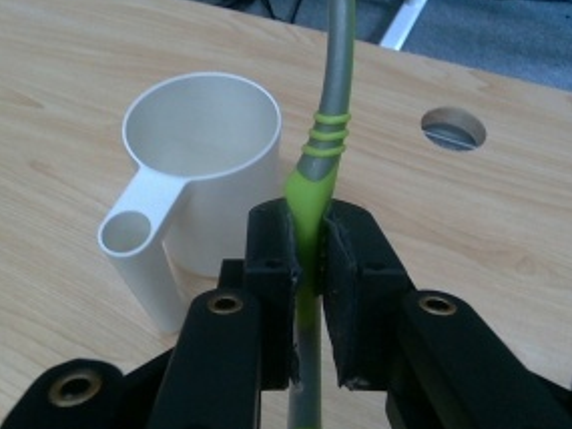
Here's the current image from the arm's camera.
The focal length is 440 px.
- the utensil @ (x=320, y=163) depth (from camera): 9.4 cm.
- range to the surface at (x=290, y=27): 43.2 cm.
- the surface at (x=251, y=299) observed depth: 7.2 cm.
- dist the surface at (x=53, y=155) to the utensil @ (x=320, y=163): 29.5 cm.
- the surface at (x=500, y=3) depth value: 166.1 cm.
